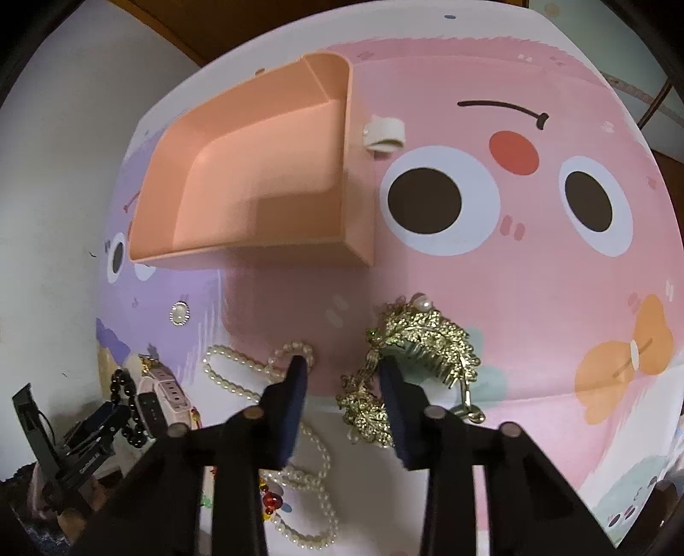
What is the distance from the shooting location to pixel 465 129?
12.6 cm

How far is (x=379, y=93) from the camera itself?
14.6 centimetres

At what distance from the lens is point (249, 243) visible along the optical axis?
106mm

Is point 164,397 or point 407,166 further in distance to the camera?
point 164,397

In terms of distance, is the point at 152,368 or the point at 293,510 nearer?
the point at 293,510

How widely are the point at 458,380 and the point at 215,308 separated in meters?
0.16

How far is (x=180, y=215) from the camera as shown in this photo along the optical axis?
0.19 m

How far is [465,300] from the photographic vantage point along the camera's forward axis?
0.396 ft

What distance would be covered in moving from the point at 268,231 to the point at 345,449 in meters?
0.14

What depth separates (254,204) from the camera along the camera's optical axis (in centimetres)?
16.3

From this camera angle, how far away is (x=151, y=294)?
200mm

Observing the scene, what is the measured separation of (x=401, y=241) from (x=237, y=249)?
8.2 cm

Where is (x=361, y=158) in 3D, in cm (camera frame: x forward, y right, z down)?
(11.3, 0.9, -6.6)

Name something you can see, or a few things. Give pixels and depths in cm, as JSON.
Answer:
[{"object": "small round pearl brooch", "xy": [178, 314], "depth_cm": 17.9}, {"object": "peach tray", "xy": [359, 171], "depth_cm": 10.9}, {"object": "gold leaf hair comb", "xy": [428, 342], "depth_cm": 12.2}]

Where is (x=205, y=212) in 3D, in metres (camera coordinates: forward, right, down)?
(0.179, -0.109, -0.065)

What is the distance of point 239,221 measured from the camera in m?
0.17

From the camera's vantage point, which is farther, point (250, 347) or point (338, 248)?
point (250, 347)

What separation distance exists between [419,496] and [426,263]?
13.4 centimetres
